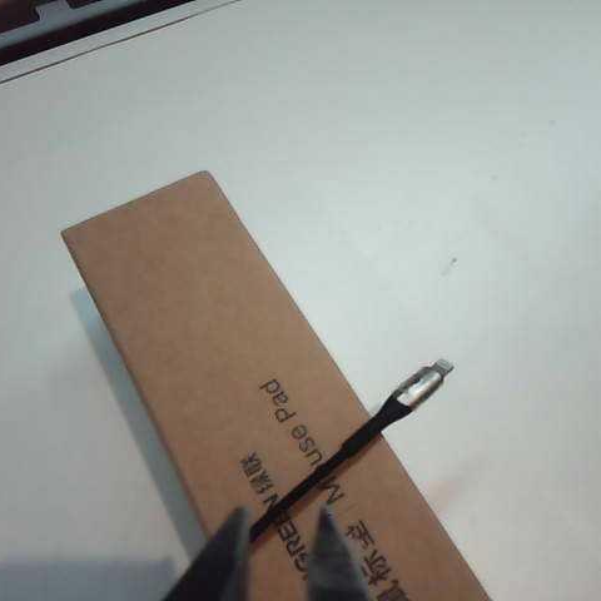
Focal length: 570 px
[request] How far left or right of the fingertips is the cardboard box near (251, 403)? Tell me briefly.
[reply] 22 millimetres to the left, more or less.
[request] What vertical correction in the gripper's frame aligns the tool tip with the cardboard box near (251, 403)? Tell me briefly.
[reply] You'd move 48 millimetres down.
